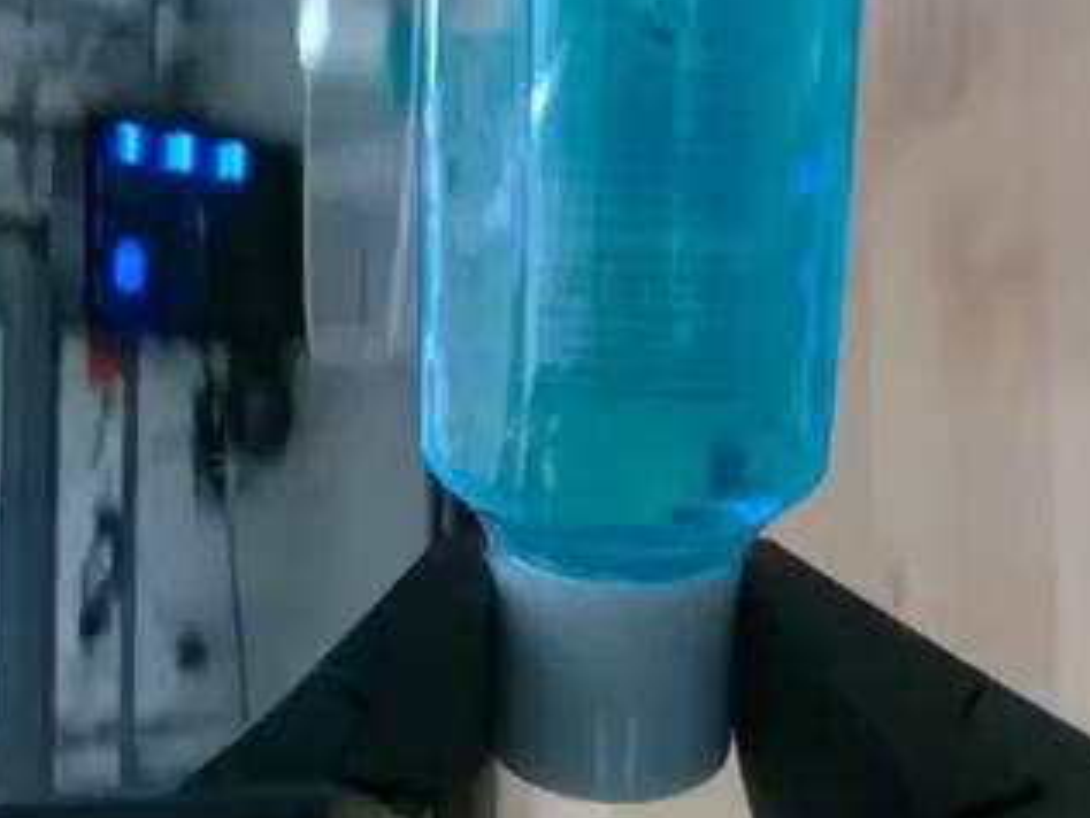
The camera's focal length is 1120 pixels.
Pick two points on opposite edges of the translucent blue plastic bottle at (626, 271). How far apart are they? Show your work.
Physical size ≈ 3.3 cm
Edge pixels: (425, 265), (842, 279)
Apparent size = sqrt((842 - 425)^2 + (279 - 265)^2) = 417 px
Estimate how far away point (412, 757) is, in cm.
6.4
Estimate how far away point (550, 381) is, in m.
0.09
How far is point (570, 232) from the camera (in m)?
0.08
